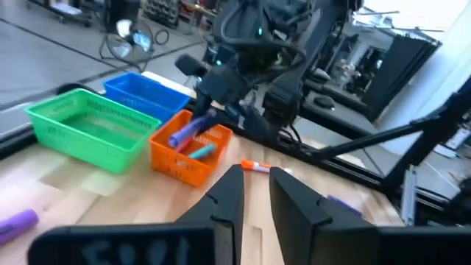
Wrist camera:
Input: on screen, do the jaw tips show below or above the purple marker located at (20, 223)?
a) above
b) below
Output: a
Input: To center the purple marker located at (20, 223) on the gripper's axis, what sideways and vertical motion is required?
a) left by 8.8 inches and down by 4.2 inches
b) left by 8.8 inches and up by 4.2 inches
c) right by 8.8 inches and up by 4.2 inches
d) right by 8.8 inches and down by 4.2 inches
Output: a
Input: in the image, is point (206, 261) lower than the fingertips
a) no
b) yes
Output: b
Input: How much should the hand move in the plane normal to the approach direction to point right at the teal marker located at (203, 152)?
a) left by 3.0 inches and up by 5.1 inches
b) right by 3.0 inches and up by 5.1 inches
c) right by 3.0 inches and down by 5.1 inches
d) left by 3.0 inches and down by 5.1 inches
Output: d
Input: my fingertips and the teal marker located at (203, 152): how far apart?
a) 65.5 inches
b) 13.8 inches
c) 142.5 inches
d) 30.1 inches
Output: b
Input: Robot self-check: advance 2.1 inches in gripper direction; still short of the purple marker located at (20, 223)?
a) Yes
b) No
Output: a
